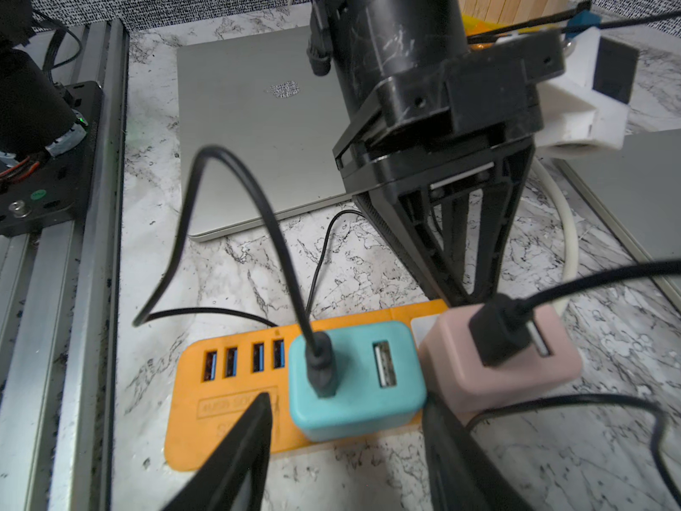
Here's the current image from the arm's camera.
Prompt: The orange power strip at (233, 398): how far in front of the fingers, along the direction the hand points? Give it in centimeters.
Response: Still 2.0 cm.

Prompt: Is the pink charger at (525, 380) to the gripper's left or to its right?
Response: Confirmed: right.

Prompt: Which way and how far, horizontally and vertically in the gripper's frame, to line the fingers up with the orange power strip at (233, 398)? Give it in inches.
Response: Shift 2.0 in to the left and 0.8 in down.

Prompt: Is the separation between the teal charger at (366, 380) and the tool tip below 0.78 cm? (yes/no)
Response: no

